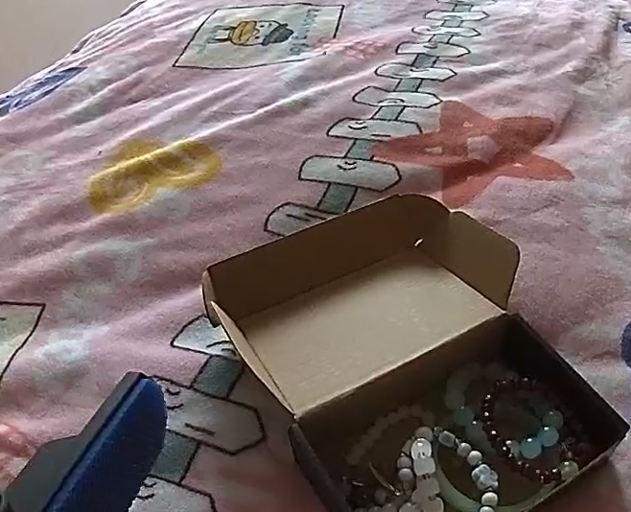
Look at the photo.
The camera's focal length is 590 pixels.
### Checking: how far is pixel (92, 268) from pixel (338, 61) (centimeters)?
36.8

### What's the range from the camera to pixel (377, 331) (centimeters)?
35.4

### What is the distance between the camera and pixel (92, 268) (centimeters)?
43.7

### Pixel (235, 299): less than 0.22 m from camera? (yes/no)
No.

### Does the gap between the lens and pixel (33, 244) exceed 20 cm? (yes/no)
Yes.

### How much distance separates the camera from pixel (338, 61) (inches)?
25.4

